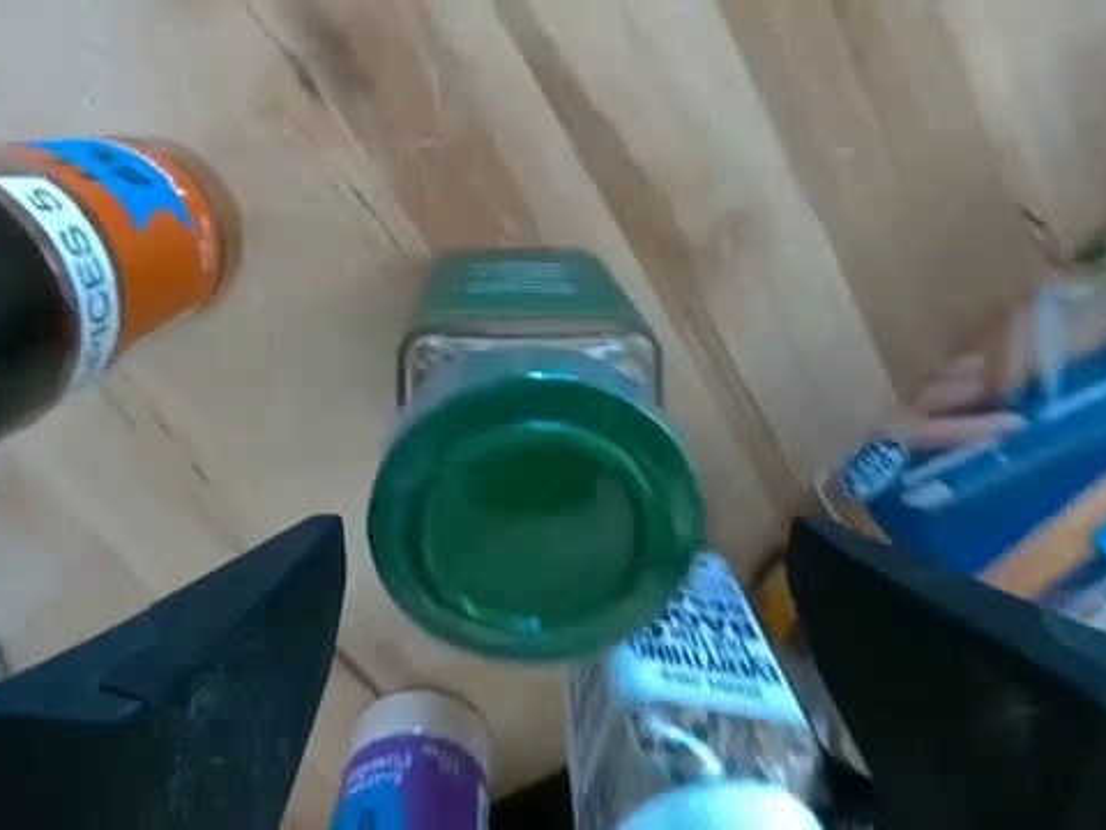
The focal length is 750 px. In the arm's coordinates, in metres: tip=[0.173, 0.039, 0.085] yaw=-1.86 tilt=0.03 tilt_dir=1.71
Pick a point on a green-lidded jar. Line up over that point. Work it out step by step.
Green-lidded jar: at (535, 508)
Where the gripper would land: (574, 550)
Gap right in the image ≈ -0.006 m
Gap up in the image ≈ 0.010 m
Image right, in the arm's axes = (cos(yaw), sin(yaw)) = (cos(-1.86), sin(-1.86)) = (-0.285, -0.958)
Image up, in the arm's axes = (-sin(yaw), cos(yaw)) = (0.958, -0.285)
Move = gap right · image right + gap up · image up = -0.006 · (-0.285, -0.958) + 0.010 · (0.958, -0.285) = (0.011, 0.003) m
New position = tip + move = (0.173, 0.039) + (0.011, 0.003) = (0.184, 0.042) m
Length of the move = √(0.011² + 0.003²) = 0.011 m
Already lined up (within 0.02 m)? 0.011 < 0.02, so yes
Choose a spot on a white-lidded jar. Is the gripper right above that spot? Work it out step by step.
White-lidded jar: at (418, 771)
Where the gripper would land: (574, 550)
Gap right in the image ≈ -0.036 m
Gap up in the image ≈ -0.114 m
Image right, in the arm's axes = (cos(yaw), sin(yaw)) = (cos(-1.86), sin(-1.86)) = (-0.285, -0.958)
Image up, in the arm's axes = (-sin(yaw), cos(yaw)) = (0.958, -0.285)
Move = gap right · image right + gap up · image up = -0.036 · (-0.285, -0.958) + (-0.114) · (0.958, -0.285) = (-0.099, 0.067) m
New position = tip + move = (0.173, 0.039) + (-0.099, 0.067) = (0.074, 0.106) m
Length of the move = √((-0.099)² + 0.067²) = 0.120 m
Lined up (within 0.02 m)? 0.120 ≥ 0.02, so no
